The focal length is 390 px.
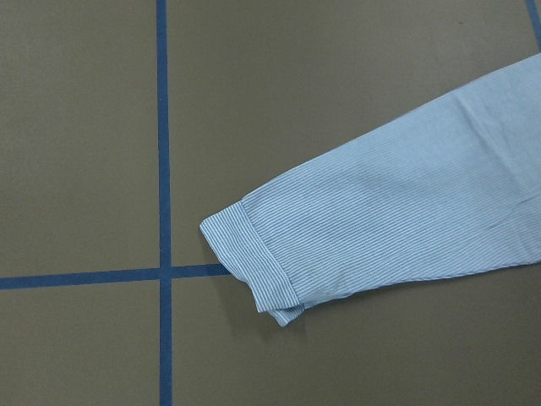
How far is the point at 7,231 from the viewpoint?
34.2 cm

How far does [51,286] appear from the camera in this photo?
33.4 cm

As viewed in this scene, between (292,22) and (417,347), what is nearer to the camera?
(417,347)

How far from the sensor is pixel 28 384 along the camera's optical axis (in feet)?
1.037

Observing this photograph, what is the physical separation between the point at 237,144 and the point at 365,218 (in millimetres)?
138

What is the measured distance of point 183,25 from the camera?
0.397m

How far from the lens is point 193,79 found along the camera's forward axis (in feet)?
1.261

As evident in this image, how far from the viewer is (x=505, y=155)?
38.7 cm

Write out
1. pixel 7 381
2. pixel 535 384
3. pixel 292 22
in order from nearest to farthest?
pixel 7 381 < pixel 535 384 < pixel 292 22

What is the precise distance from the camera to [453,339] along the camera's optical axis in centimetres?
34.5

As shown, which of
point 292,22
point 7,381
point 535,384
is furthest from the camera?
point 292,22

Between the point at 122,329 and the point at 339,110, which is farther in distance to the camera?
the point at 339,110

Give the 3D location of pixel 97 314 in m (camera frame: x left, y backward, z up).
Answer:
(0.146, -0.331, -0.092)

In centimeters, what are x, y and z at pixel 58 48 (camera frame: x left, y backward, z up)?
(20.7, -38.2, 15.3)

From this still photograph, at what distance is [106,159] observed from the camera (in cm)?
36.1

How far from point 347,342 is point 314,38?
298 millimetres

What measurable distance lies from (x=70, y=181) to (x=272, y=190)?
0.599ft

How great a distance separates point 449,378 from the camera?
338mm

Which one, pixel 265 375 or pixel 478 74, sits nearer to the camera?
pixel 265 375

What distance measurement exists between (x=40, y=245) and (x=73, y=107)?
0.131 m

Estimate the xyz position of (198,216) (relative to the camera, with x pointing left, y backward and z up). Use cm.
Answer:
(6.6, -35.5, -1.0)

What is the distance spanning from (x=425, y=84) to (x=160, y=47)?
0.269m

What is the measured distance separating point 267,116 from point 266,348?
0.213 m
